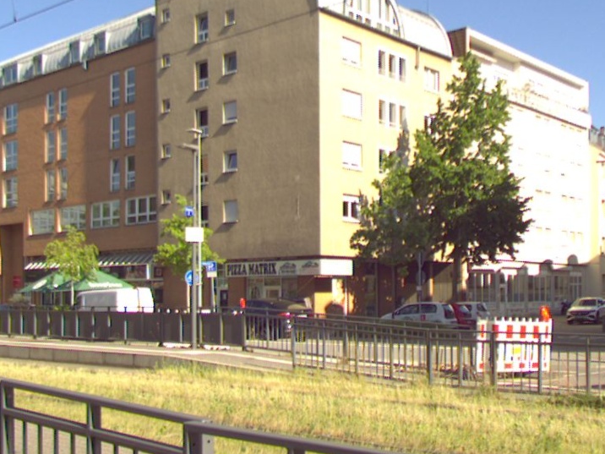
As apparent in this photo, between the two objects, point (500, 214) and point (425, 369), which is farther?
point (500, 214)

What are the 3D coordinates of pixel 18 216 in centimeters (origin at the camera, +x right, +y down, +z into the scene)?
(-2138, -74, 6327)

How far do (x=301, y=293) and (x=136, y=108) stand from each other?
1778 centimetres

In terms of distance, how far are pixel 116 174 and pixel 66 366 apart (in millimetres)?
41137

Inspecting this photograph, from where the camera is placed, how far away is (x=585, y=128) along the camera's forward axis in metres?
70.8

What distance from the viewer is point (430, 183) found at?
145 ft

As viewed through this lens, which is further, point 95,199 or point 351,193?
point 95,199

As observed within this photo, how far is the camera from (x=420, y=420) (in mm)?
9896

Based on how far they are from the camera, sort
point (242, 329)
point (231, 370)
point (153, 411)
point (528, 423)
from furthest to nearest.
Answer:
point (242, 329) > point (231, 370) > point (153, 411) > point (528, 423)

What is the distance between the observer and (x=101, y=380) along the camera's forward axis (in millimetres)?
14797

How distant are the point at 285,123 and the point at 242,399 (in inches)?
1320

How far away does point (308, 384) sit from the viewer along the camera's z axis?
13779 mm

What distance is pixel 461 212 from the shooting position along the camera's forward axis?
42654mm

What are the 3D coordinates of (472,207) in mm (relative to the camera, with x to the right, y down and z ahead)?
(8644, -958, 43027)

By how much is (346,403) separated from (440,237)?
32.7m

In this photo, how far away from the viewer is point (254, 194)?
151ft

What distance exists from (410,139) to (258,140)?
9297 mm

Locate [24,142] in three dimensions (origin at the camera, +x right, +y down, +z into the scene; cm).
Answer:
(-2083, -610, 6318)

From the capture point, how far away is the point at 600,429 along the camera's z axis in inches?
364

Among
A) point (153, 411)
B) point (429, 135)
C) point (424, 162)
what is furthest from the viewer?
point (429, 135)

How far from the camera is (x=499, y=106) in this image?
4566 cm

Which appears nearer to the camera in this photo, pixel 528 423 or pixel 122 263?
pixel 528 423

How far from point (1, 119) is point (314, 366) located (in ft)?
183
